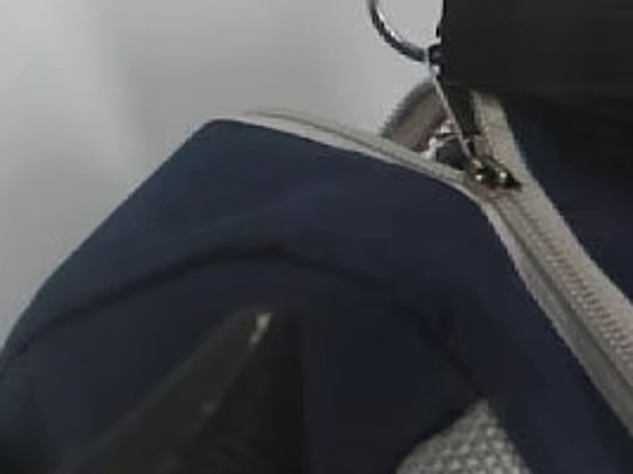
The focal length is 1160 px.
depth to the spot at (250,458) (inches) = 4
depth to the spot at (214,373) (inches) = 4
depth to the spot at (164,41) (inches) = 15
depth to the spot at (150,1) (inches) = 15
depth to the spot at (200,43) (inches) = 15
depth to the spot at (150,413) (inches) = 4
